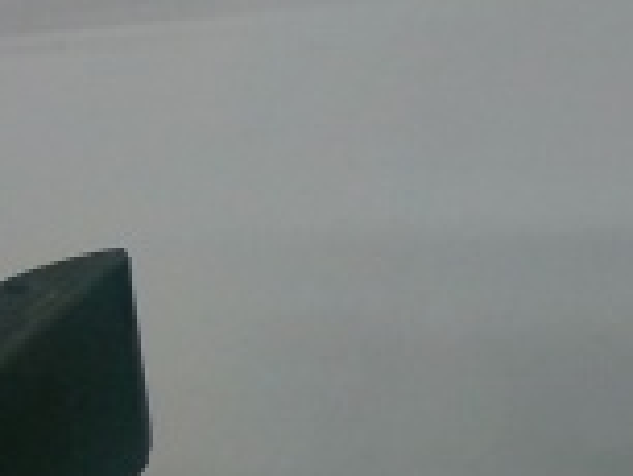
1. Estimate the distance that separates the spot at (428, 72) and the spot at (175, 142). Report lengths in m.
0.060 metres
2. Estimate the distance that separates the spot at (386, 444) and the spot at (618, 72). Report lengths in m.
0.092 metres
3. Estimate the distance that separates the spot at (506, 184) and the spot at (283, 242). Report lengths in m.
0.048 metres
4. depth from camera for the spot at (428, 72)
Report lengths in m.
0.202 metres
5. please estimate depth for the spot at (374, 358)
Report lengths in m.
0.171 metres
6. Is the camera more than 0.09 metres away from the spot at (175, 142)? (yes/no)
yes
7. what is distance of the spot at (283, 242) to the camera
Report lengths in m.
0.191 metres
